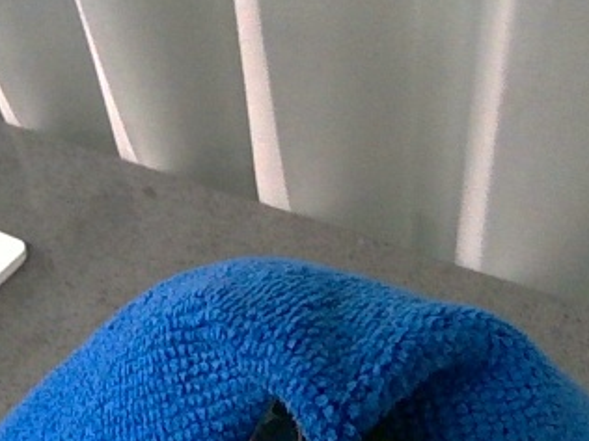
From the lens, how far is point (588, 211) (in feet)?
1.537

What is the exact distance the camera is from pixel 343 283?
4.05 inches

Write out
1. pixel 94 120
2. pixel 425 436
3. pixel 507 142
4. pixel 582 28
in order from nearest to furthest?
pixel 425 436 → pixel 582 28 → pixel 507 142 → pixel 94 120

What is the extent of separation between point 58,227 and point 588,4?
390mm

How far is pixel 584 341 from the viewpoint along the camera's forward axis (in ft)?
1.473

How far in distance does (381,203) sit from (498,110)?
161 millimetres

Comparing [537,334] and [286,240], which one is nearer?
[537,334]

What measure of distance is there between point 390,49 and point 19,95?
35.1 cm

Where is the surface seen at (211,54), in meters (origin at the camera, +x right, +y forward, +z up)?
(-0.062, 0.546, 0.122)

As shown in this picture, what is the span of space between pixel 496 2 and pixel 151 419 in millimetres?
336

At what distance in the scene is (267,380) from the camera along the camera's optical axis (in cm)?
8.8

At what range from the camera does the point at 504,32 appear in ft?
1.250

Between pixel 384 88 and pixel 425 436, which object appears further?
pixel 384 88

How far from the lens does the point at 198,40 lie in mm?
539

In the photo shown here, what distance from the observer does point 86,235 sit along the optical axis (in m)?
0.552

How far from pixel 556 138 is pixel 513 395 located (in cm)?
35.8

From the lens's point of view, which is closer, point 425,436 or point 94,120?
point 425,436

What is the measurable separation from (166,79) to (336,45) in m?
0.153

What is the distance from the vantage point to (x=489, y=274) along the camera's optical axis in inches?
19.44

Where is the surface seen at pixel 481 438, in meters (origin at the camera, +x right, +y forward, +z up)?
(0.023, 0.093, -0.027)

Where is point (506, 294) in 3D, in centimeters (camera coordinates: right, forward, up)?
(13.3, 48.0, -4.7)

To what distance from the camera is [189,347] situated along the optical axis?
96mm

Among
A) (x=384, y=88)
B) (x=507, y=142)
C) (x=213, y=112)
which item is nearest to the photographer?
(x=507, y=142)
